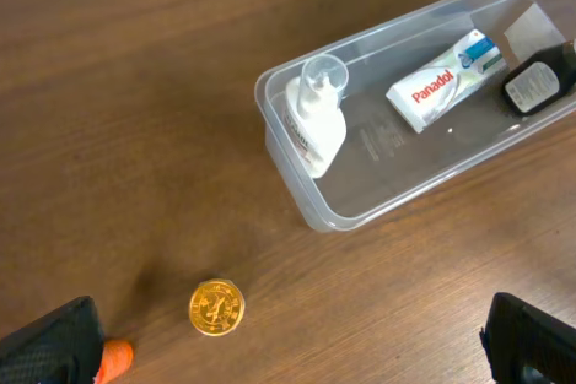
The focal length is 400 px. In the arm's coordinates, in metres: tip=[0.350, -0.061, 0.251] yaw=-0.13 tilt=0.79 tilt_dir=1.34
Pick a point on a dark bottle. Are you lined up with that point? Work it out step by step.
Dark bottle: at (554, 70)
Going straight down, the gripper lands at: (263, 311)
Error right in the picture ≈ 0.262 m
Error up in the picture ≈ 0.215 m
Picture right, in the arm's axes = (cos(yaw), sin(yaw)) = (cos(-0.13), sin(-0.13)) = (0.992, -0.130)
Picture up, in the arm's axes = (-sin(yaw), cos(yaw)) = (0.130, 0.992)
Move = error right × picture right + error up × picture up = 0.262 × (0.992, -0.130) + 0.215 × (0.130, 0.992) = (0.288, 0.179) m
New position = tip + move = (0.350, -0.061) + (0.288, 0.179) = (0.638, 0.118) m
Length of the move = √(0.288² + 0.179²) = 0.339 m
Lined up (within 0.02 m)? 0.339 ≥ 0.02, so no
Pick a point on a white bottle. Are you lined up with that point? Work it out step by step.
White bottle: at (313, 118)
Going straight down, the gripper lands at: (263, 311)
Error right in the picture ≈ 0.028 m
Error up in the picture ≈ 0.130 m
Picture right, in the arm's axes = (cos(yaw), sin(yaw)) = (cos(-0.13), sin(-0.13)) = (0.992, -0.130)
Picture up, in the arm's axes = (-sin(yaw), cos(yaw)) = (0.130, 0.992)
Move = error right × picture right + error up × picture up = 0.028 × (0.992, -0.130) + 0.130 × (0.130, 0.992) = (0.045, 0.125) m
New position = tip + move = (0.350, -0.061) + (0.045, 0.125) = (0.395, 0.064) m
Length of the move = √(0.045² + 0.125²) = 0.133 m
Lined up (within 0.02 m)? 0.133 ≥ 0.02, so no
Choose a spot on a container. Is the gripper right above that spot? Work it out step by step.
Container: at (396, 162)
Going straight down, the gripper lands at: (263, 311)
Error right in the picture ≈ 0.127 m
Error up in the picture ≈ 0.142 m
Picture right, in the arm's axes = (cos(yaw), sin(yaw)) = (cos(-0.13), sin(-0.13)) = (0.992, -0.130)
Picture up, in the arm's axes = (-sin(yaw), cos(yaw)) = (0.130, 0.992)
Move = error right × picture right + error up × picture up = 0.127 × (0.992, -0.130) + 0.142 × (0.130, 0.992) = (0.144, 0.124) m
New position = tip + move = (0.350, -0.061) + (0.144, 0.124) = (0.494, 0.063) m
Length of the move = √(0.144² + 0.124²) = 0.190 m
Lined up (within 0.02 m)? 0.190 ≥ 0.02, so no
